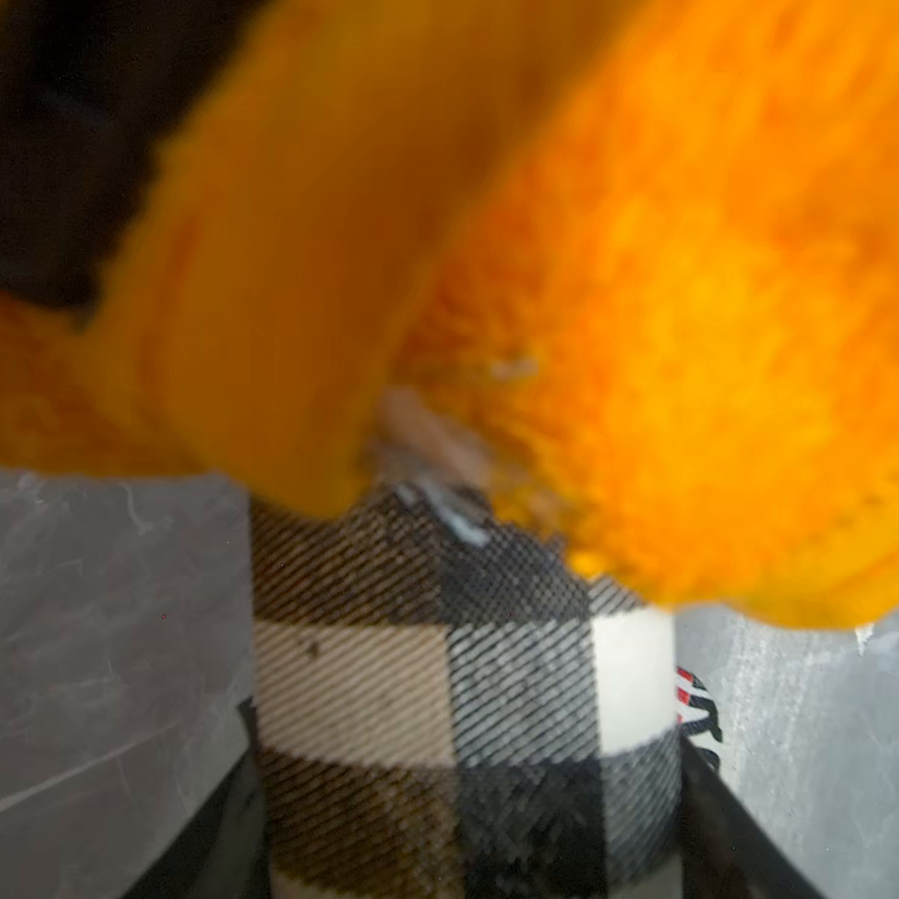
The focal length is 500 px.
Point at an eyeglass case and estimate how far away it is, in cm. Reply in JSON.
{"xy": [455, 684], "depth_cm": 6.3}
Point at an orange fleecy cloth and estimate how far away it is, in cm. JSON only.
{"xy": [744, 312], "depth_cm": 5.0}
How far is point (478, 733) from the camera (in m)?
0.063
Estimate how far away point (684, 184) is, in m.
0.047
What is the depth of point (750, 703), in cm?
20.5
